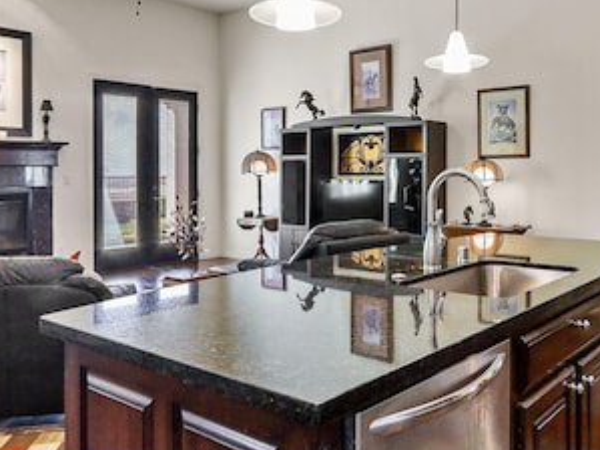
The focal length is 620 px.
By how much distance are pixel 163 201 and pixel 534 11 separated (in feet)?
16.4

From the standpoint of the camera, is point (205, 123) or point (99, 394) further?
point (205, 123)

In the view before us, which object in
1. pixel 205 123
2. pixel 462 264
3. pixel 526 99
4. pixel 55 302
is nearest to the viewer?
pixel 462 264

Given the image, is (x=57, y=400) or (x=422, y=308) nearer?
(x=422, y=308)

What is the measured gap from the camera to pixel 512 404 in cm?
154

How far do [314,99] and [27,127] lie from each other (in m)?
3.12

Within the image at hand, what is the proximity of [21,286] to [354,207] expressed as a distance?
442cm

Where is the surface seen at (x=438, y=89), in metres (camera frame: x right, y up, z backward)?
(1.46, 1.43, -6.33)

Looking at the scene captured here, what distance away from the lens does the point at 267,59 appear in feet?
26.2

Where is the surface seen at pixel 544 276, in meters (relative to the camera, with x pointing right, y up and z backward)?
(0.88, -0.18, -2.19)

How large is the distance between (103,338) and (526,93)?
5.11 metres

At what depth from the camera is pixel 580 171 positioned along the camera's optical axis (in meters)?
5.32

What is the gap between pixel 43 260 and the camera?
3153mm

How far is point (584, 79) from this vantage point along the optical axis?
17.2 ft

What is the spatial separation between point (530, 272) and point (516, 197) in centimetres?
374

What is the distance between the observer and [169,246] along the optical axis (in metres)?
8.19

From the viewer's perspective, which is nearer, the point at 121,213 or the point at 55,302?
the point at 55,302

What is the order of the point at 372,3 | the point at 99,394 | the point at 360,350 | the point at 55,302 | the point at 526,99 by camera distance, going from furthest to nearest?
the point at 372,3
the point at 526,99
the point at 55,302
the point at 99,394
the point at 360,350

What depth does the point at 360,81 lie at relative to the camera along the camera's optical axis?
695 centimetres

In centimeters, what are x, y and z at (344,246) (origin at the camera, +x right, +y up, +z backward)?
(25, -11, -344)

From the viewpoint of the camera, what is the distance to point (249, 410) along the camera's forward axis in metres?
1.18

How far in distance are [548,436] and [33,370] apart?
2.38m

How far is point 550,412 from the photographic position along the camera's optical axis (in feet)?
5.59
